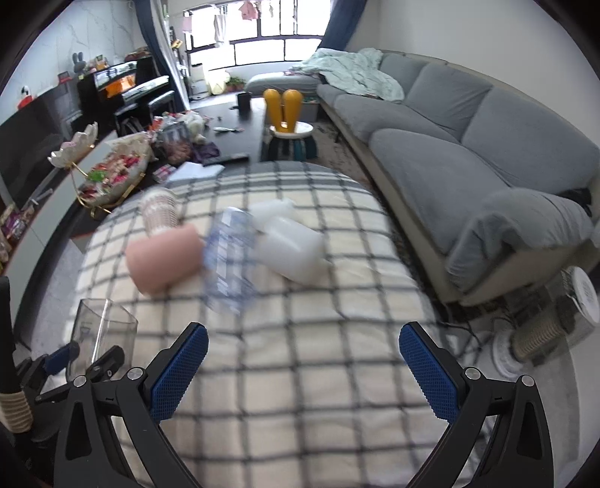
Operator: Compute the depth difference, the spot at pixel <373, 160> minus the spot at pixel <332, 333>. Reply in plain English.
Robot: The spot at pixel <373, 160> sits deeper in the scene than the spot at pixel <332, 333>, by 75.4 centimetres.
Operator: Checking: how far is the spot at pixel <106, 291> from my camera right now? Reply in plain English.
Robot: The spot at pixel <106, 291> lies at roughly 27.0 centimetres from the camera.
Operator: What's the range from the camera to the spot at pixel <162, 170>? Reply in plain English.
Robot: The distance between the lens and the spot at pixel <162, 170> is 62.4 centimetres.
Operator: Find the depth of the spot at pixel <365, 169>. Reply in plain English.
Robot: From where the picture was taken, the spot at pixel <365, 169> is about 139.6 centimetres away.
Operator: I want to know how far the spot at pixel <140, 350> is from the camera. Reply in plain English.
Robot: The distance from the camera to the spot at pixel <140, 350> is 22.4 centimetres.
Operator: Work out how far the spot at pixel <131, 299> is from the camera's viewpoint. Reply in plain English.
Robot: The spot at pixel <131, 299> lies at roughly 26.7 centimetres from the camera.
